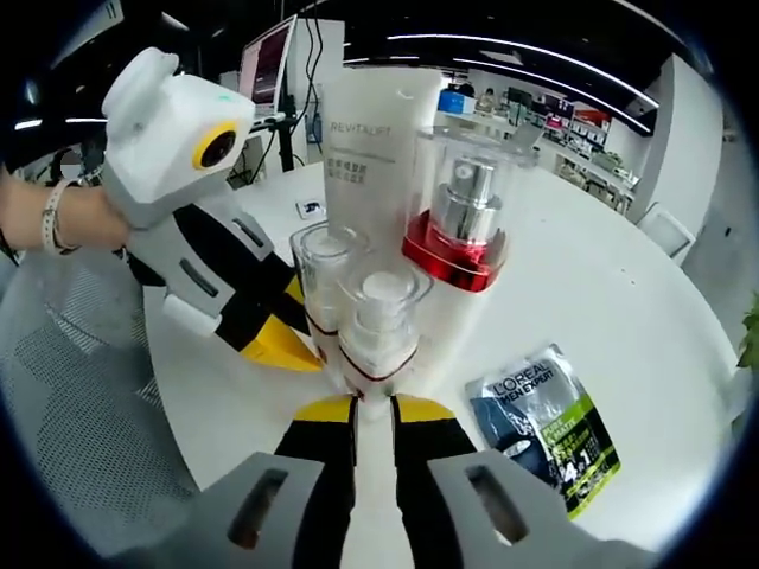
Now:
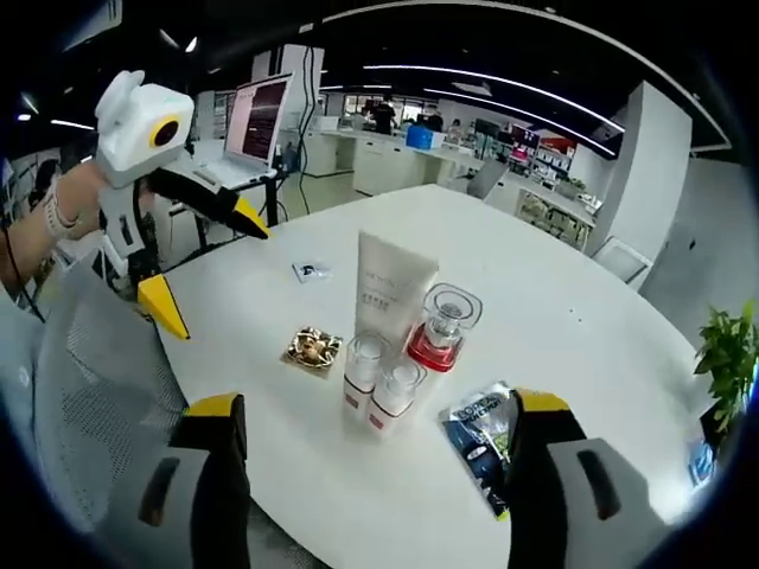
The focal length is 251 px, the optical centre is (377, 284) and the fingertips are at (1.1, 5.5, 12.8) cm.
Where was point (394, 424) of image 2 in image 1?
[379, 393]
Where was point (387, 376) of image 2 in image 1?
[354, 293]
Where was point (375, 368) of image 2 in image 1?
[336, 279]
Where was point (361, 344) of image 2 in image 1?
[314, 236]
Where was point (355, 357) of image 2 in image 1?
[304, 258]
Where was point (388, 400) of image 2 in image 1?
[364, 348]
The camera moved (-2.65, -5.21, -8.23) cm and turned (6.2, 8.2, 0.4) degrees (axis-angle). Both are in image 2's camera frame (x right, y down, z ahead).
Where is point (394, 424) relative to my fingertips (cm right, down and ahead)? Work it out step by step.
In image 1: (379, 393)
Lens distortion: large, but it has little effect on this depth
With the camera's turn undone = (379, 393) rotated by (-6.2, -8.2, -0.4) degrees = (343, 428)
Parallax in x = 343 - 394 = -51 px
Pixels from centre = 343 - 377 = -34 px
Depth = (focal length * move right - pixels from centre * move ahead) / parallax = (251 * (-2.65) - (-34) * (-8.23)) / (-51) = (-665.15 - 279.82) / (-51) = -944.97 / (-51) = 18.5 cm
Right of the camera ~ 1.4 cm
Down from the camera ~ 11.7 cm
From the fingertips = (right, down, depth) - fingertips = (1.4, 11.7, 18.5) - (1.1, 5.5, 12.8) = (0.3, 6.2, 5.7) cm
Between the fingers? no
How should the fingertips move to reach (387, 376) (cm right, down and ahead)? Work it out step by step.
In image 1: (354, 293)
Lens distortion: small
With the camera's turn undone = (354, 293) rotated by (-6.2, -8.2, -0.4) degrees = (317, 321)
Parallax in x = 317 - 387 = -70 px
Pixels from centre = 317 - 377 = -60 px
Depth = (focal length * move right - pixels from centre * move ahead) / parallax = (251 * (-2.65) - (-60) * (-8.23)) / (-70) = (-665.15 - 493.8) / (-70) = -1158.95 / (-70) = 16.6 cm
Right of the camera ~ 0.7 cm
Down from the camera ~ 6.4 cm
From the fingertips = (right, down, depth) - fingertips = (0.7, 6.4, 16.6) - (1.1, 5.5, 12.8) = (-0.4, 0.9, 3.8) cm
Between the fingers? no
